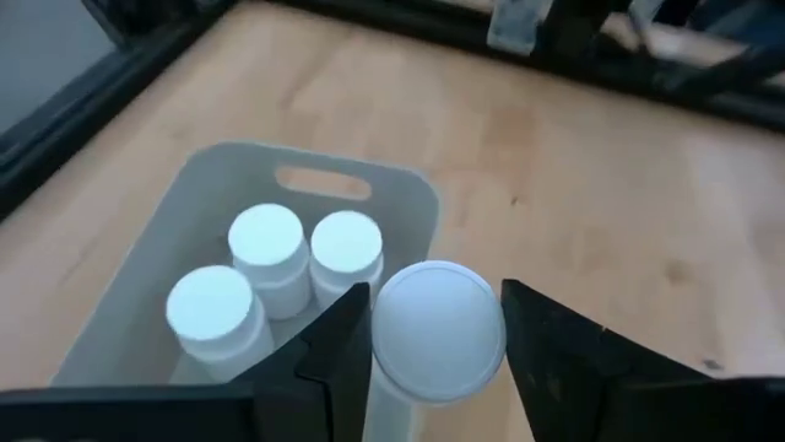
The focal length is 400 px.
Looking at the picture, is the white bottle cap at (268, 246) down or up from the round cap at (437, 319)? Just say which.
up
From the camera's point of view, does the white bottle cap at (268, 246) need to move closer or farther to get to the round cap at (437, 319)?
closer
To reach the round cap at (437, 319), does the white bottle cap at (268, 246) need to go left or right, judging by the image?
right
Would you say the white bottle cap at (268, 246) is wider than 0.078 m?
no
